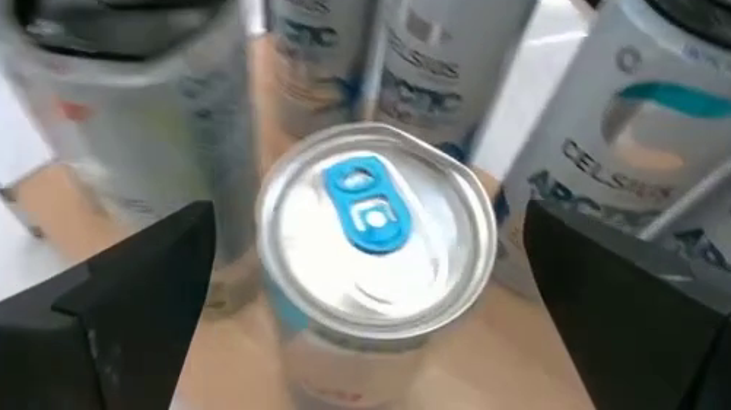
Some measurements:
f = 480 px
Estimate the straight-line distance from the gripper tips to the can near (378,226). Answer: My estimate: 0.8 cm.
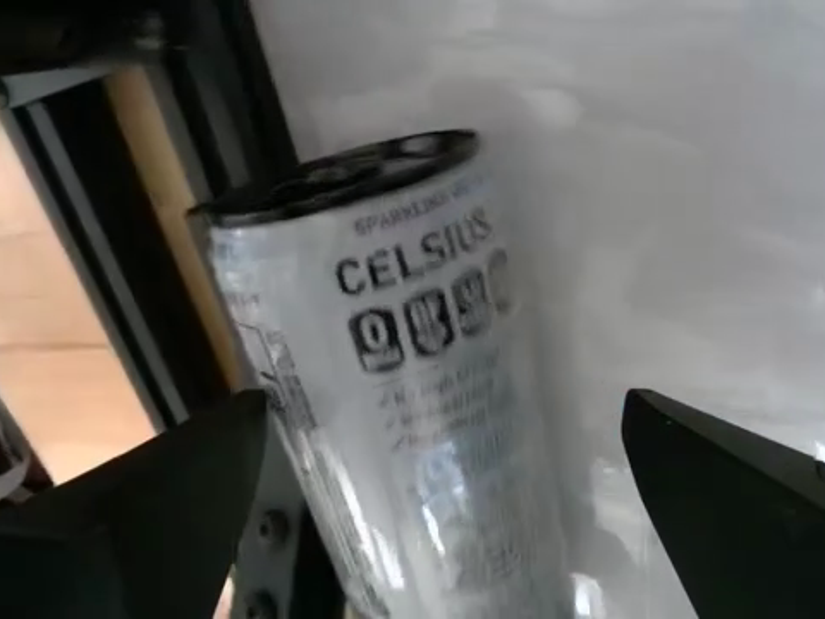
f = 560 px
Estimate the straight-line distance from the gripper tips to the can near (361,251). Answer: My estimate: 3.8 cm.
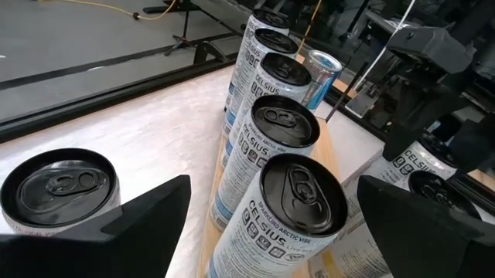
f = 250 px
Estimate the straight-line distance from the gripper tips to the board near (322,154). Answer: My estimate: 33.5 cm.
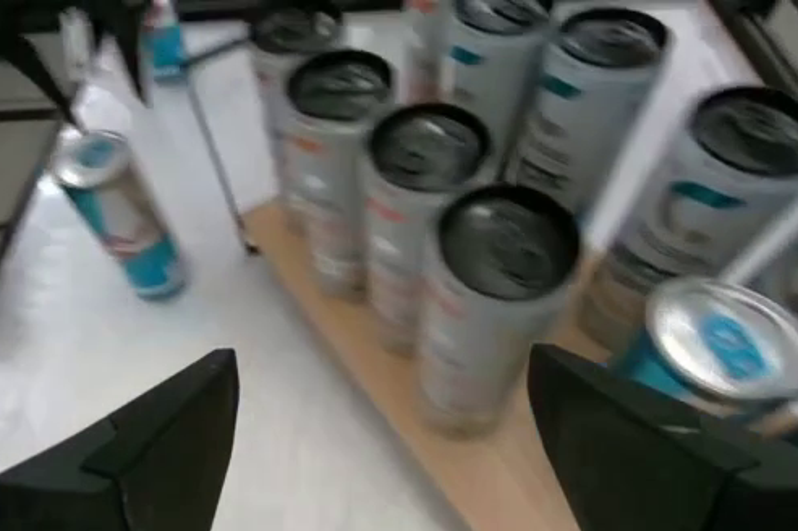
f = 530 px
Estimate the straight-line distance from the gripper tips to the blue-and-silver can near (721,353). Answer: My estimate: 15.0 cm.
